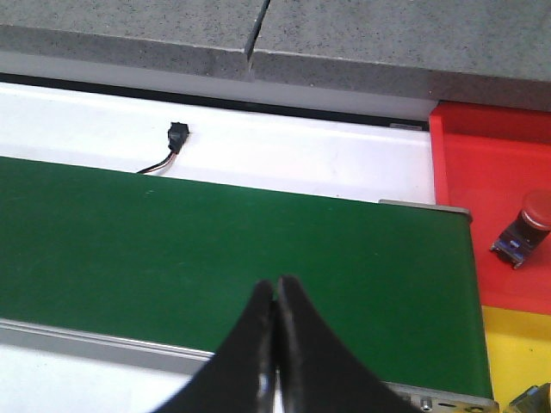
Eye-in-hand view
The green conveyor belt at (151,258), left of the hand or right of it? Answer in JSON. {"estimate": "left"}
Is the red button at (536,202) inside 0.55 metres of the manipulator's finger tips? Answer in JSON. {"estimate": true}
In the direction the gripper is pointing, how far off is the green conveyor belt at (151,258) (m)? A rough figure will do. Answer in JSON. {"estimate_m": 0.20}
